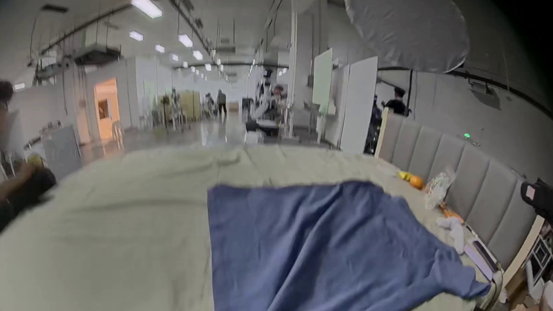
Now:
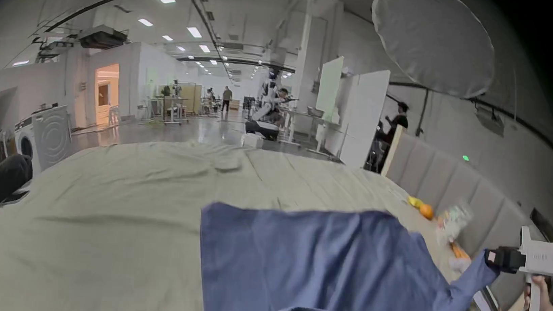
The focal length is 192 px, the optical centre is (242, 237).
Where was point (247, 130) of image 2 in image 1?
[248, 129]
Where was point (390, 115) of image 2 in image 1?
[385, 100]
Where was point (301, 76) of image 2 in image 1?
[294, 72]
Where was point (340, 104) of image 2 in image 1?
[335, 95]
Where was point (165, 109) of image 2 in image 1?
[166, 118]
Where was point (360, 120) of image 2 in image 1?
[355, 108]
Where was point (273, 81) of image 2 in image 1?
[267, 79]
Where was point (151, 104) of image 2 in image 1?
[152, 114]
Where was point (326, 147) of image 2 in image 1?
[326, 138]
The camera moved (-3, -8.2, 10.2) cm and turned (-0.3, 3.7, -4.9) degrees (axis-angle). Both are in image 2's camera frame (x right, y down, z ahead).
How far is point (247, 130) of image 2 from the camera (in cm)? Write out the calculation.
In image 1: (248, 129)
Lens distortion: too large to triangulate
Depth ≈ 362.4 cm
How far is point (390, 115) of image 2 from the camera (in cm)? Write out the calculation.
In image 1: (385, 100)
Lens distortion: too large to triangulate
Depth ≈ 270.2 cm
